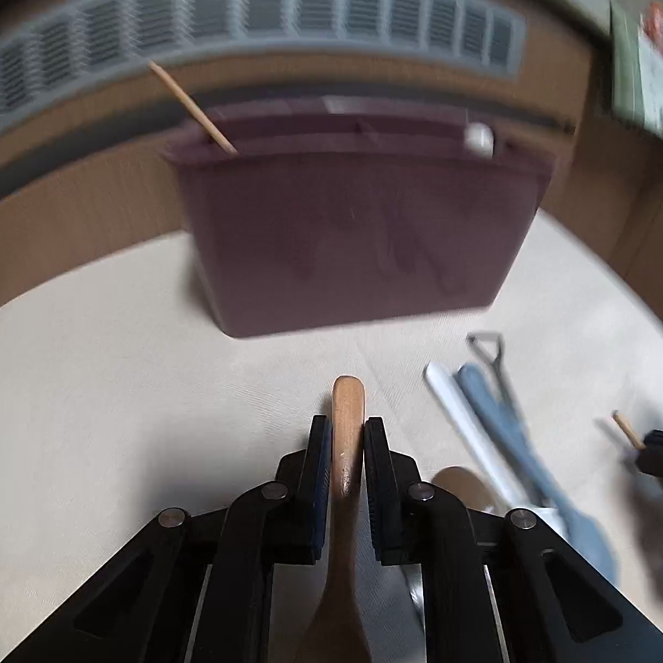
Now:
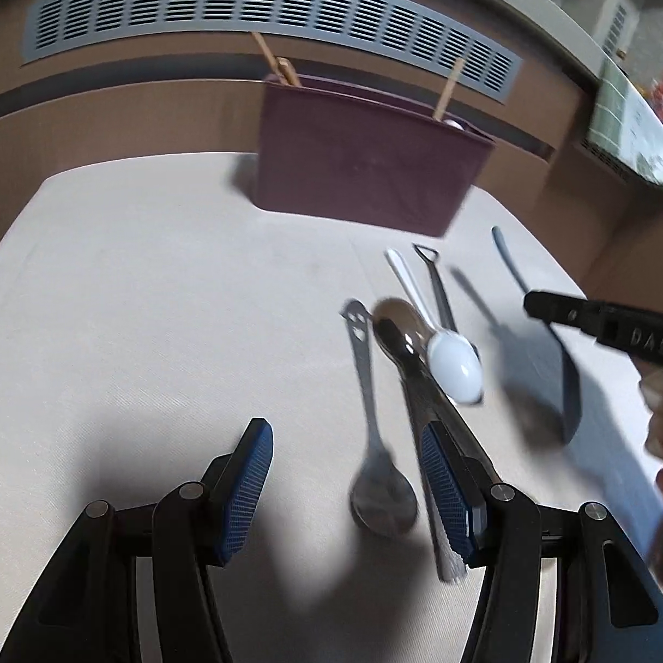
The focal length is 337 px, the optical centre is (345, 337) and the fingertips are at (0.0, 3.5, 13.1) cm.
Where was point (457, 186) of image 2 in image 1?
[511, 235]
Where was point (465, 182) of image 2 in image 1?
[522, 228]
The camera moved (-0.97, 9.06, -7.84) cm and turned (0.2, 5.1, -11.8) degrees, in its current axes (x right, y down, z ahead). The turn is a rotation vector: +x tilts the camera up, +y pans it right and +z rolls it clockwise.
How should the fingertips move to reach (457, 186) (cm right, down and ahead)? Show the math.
Match in image 1: (511, 235)
Lens distortion: too large to triangulate
Depth by eye ≈ 24.9 cm
Right of the camera ≈ 9.3 cm
Down from the camera ≈ -12.6 cm
Offset = (right, down, depth) - fingertips = (9.3, -12.6, 24.9) - (0.0, 3.5, 13.1) = (9.3, -16.1, 11.8) cm
Would closing now pinch that exact spot? no
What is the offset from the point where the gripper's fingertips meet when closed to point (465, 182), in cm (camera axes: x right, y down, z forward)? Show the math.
Match in image 1: (522, 228)
Lens distortion: too large to triangulate
Depth by eye ≈ 24.6 cm
Right of the camera ≈ 10.0 cm
Down from the camera ≈ -12.9 cm
Offset = (right, down, depth) - fingertips = (10.0, -12.9, 24.6) - (0.0, 3.5, 13.1) = (10.0, -16.4, 11.5) cm
Would closing now pinch that exact spot? no
